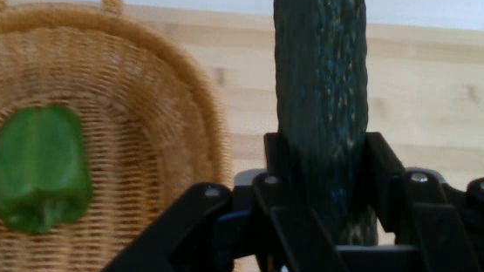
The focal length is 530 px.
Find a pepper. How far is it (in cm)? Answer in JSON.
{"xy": [38, 167], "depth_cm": 36.6}
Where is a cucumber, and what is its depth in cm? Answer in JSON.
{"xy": [320, 36], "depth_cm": 16.2}
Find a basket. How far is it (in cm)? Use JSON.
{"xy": [148, 81], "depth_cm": 46.1}
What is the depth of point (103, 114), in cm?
46.0
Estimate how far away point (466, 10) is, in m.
0.585
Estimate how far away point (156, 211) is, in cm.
42.0
